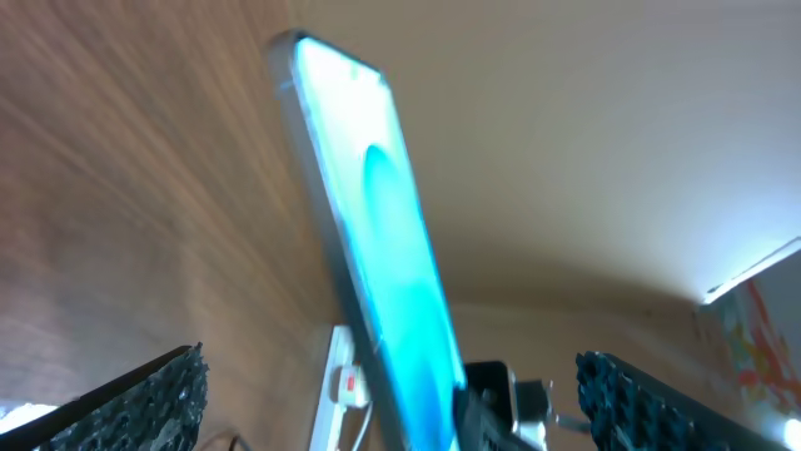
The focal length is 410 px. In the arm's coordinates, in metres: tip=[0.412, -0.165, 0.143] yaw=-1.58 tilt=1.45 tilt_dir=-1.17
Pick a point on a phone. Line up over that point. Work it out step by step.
Phone: pixel (334, 93)
Spot straight below the gripper: (386, 369)
Offset right in the image ≈ 0.005 m (measured parallel to the ground, though from here the point appears left of the landing spot)
Offset up in the image ≈ 0.066 m
Image right, in the arm's axes = (cos(yaw), sin(yaw)) = (cos(-1.58), sin(-1.58)) = (-0.009, -1.000)
Image up, in the arm's axes = (-sin(yaw), cos(yaw)) = (1.000, -0.009)
Move = offset right × image right + offset up × image up = 0.005 × (-0.009, -1.000) + 0.066 × (1.000, -0.009) = (0.066, -0.006) m
New position = tip + move = (0.412, -0.165) + (0.066, -0.006) = (0.478, -0.171) m
Length of the move = √(0.066² + (-0.006)²) = 0.066 m
Lined up to begin with (within 0.02 m)? 0.066 ≥ 0.02, so no
